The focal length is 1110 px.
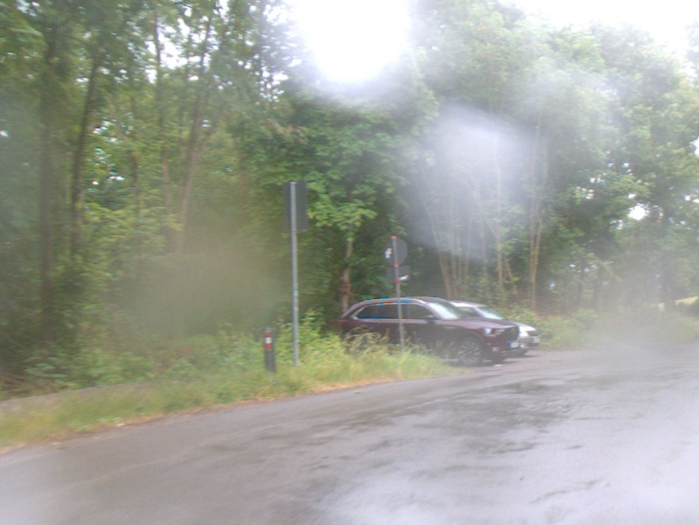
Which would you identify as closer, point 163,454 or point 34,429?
point 163,454

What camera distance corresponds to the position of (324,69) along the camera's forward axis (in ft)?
140

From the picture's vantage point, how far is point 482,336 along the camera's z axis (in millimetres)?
28152

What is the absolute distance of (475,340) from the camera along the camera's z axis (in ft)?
92.5

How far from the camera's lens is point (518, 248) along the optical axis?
174 ft

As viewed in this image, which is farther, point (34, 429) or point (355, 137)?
point (355, 137)

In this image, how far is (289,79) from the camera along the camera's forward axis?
138ft

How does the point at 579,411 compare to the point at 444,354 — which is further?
the point at 444,354

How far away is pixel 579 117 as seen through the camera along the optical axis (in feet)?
153

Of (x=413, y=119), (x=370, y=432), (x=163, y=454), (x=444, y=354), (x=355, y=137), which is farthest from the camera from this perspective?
(x=413, y=119)

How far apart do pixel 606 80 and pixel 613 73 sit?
559 millimetres

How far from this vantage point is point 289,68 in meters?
42.3

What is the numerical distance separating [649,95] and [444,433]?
150 feet

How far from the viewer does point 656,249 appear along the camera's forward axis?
7621 centimetres

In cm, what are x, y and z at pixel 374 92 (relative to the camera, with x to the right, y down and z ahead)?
(100, -652, 4502)

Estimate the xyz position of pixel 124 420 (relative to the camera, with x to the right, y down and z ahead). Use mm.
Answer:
(-2714, 1820, 13442)

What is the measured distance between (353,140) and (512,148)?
1020cm

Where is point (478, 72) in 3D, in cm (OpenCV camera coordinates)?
(582, -819, 5035)

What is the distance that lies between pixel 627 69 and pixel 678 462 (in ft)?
150

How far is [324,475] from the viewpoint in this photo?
937 centimetres

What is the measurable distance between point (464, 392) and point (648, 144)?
4484cm

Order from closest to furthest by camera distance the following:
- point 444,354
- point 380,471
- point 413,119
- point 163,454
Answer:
1. point 380,471
2. point 163,454
3. point 444,354
4. point 413,119

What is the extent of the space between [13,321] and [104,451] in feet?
53.1
